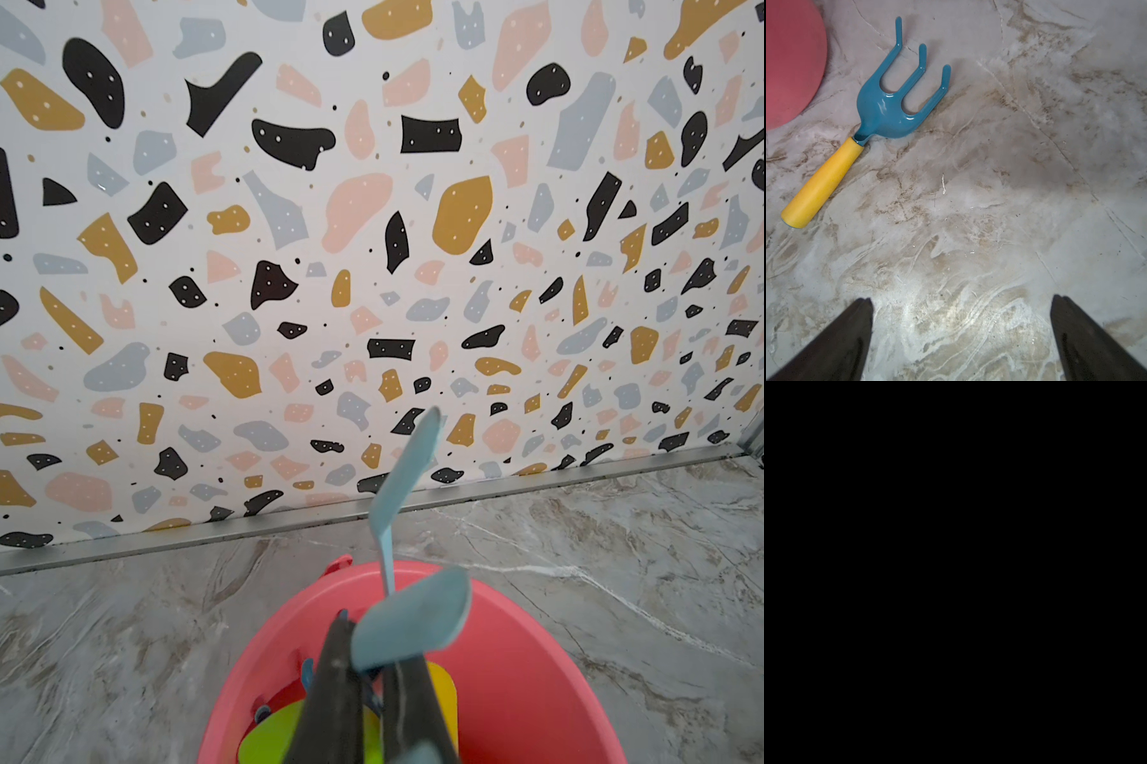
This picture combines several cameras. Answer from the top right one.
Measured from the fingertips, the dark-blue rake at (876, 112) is 192 millimetres away.
